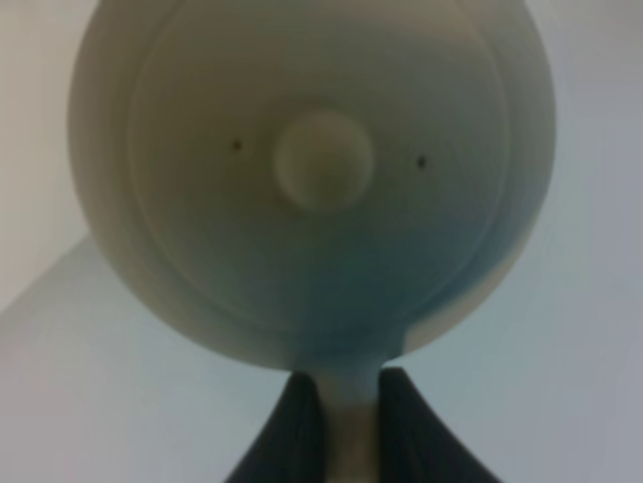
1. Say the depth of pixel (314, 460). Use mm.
92
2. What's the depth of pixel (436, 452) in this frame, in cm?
8.5
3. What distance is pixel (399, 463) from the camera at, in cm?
9.0
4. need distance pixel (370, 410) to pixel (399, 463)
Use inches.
0.9
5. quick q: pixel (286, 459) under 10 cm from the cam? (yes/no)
Yes
